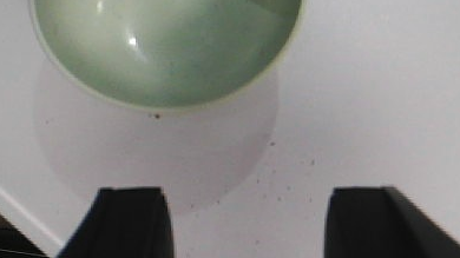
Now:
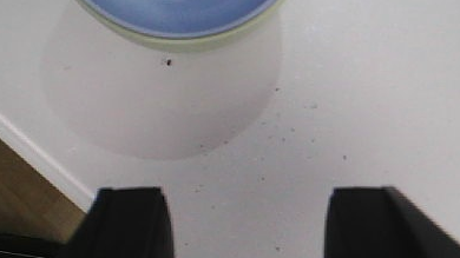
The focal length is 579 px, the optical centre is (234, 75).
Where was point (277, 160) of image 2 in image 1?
[272, 221]
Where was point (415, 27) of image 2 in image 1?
[415, 76]
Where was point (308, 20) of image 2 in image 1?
[304, 68]
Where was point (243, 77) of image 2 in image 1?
[236, 131]
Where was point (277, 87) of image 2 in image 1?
[272, 142]
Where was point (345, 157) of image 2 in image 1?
hidden
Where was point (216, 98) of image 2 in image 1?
[208, 154]
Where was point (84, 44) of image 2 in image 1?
[71, 96]
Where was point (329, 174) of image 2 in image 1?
hidden
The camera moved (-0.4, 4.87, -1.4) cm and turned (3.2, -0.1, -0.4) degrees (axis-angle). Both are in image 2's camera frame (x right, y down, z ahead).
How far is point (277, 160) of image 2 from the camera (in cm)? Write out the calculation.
Match in image 1: (272, 221)
Lens distortion: small
Corrected for the turn = (272, 221) rotated by (-3.2, 0.1, 0.4) degrees = (272, 256)
Parallax in y = 256 - 160 = 96 px
Pixels from centre = 256 - 75 = 181 px
Depth = (focal length × move down - pixels from centre × move ahead) / parallax = (579 × 4.87 - 181 × (-1.4)) / 96 = (2819.73 - (-253.4)) / 96 = 3073.13 / 96 = 32.0 cm
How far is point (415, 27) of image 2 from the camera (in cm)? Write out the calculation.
Match in image 1: (415, 76)
Lens distortion: small
Corrected for the turn = (415, 76) rotated by (-3.2, 0.1, 0.4) degrees = (416, 110)
Parallax in y = 110 - 27 = 83 px
Pixels from centre = 110 - 75 = 35 px
Depth = (focal length × move down - pixels from centre × move ahead) / parallax = (579 × 4.87 - 35 × (-1.4)) / 83 = (2819.73 - (-49)) / 83 = 2868.73 / 83 = 34.6 cm
